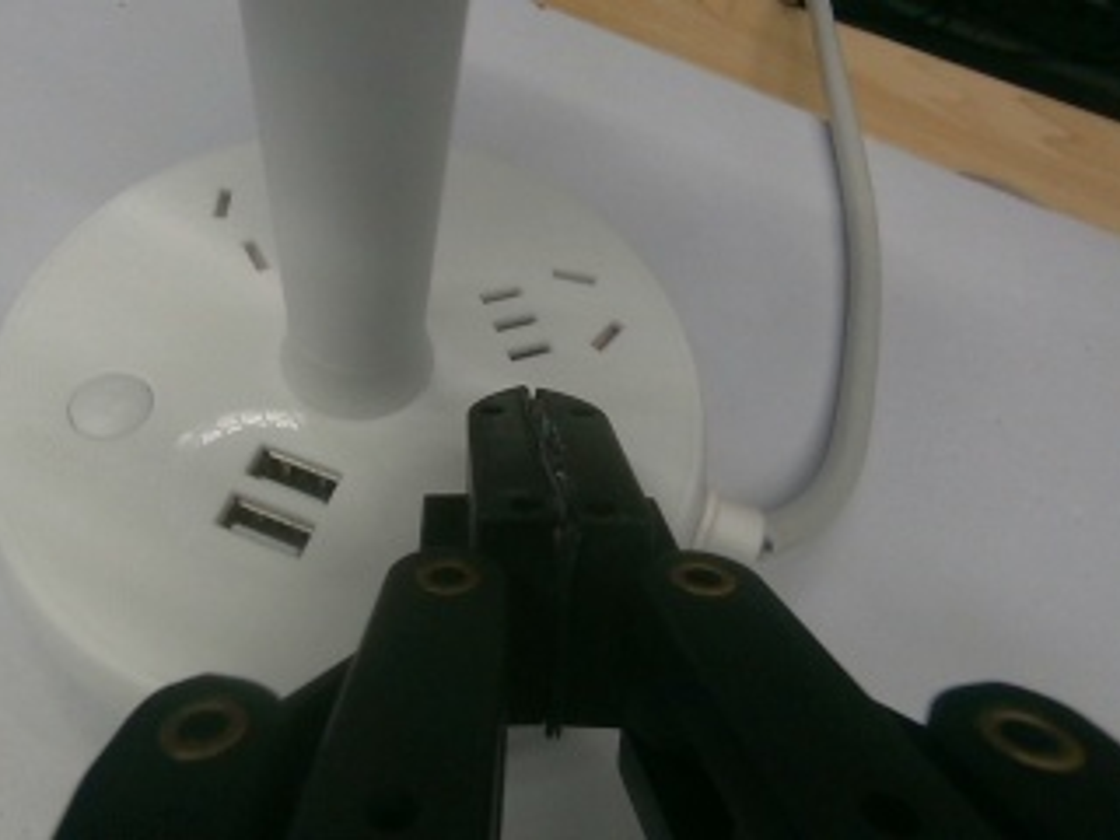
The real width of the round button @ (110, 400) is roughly 13 mm.
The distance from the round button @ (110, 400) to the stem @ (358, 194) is 56 mm.
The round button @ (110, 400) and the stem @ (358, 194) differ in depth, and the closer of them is the stem.
